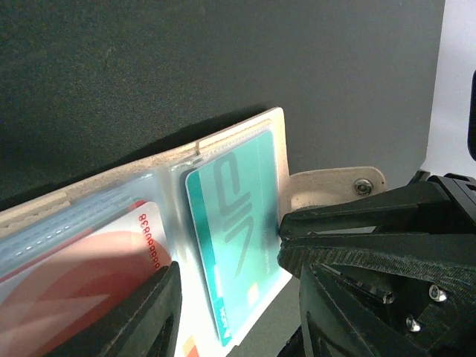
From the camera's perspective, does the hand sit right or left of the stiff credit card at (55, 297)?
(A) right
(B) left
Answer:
(A) right
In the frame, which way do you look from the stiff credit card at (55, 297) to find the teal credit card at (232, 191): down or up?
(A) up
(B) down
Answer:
(A) up
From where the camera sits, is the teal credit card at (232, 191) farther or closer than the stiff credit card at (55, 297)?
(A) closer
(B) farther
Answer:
(B) farther
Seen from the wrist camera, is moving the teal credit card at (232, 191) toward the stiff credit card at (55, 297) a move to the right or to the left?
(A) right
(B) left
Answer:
(B) left
